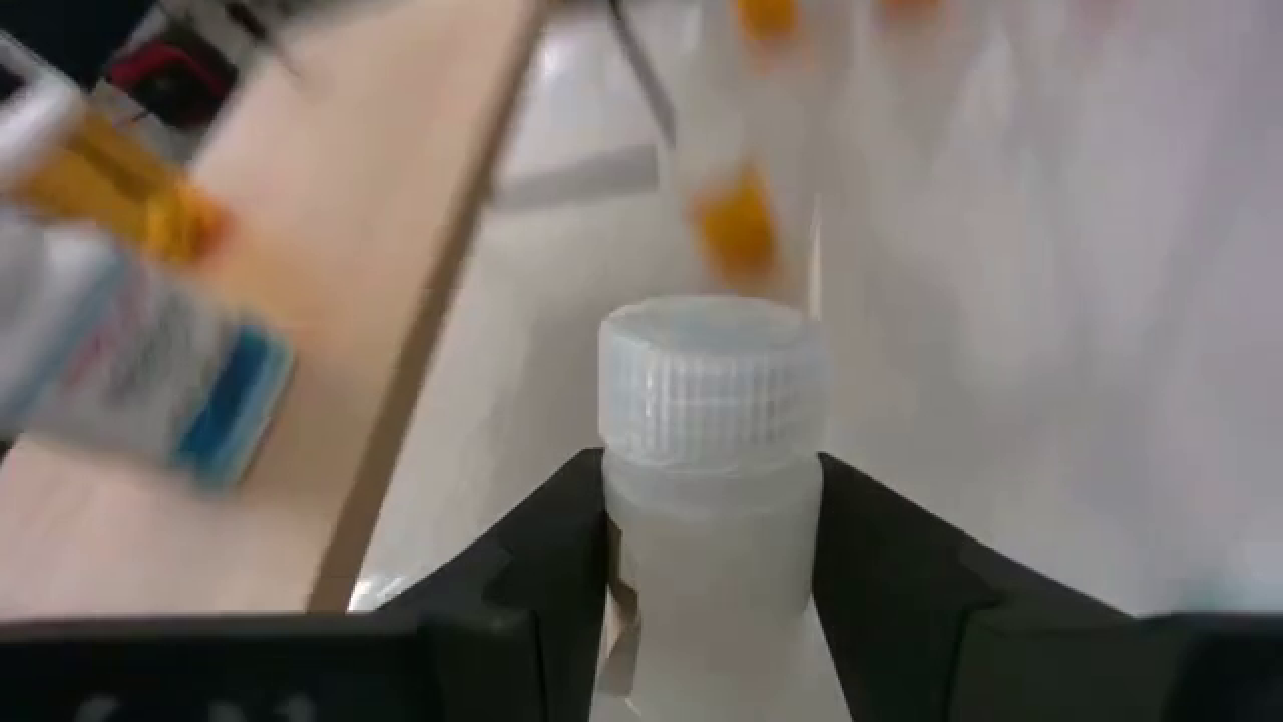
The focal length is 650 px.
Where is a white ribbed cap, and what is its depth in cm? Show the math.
Location: (710, 362)
Endpoints: (600, 381), (824, 381)
Size in the image = 824 − 600 = 224 px
Actual size ≈ 3.0 cm
Distance from the camera = focal length × actual size ÷ size in the image = 650 × 3.0 ÷ 224 = 8.7 cm
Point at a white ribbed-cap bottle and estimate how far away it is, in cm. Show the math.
Location: (710, 422)
Endpoints: (608, 509), (816, 509)
Size in the image = 816 − 608 = 208 px
Actual size ≈ 2.8 cm
Distance from the camera = focal length × actual size ÷ size in the image = 650 × 2.8 ÷ 208 = 8.7 cm
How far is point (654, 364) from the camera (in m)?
0.082
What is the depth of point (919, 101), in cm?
34.7
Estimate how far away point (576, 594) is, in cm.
7.4
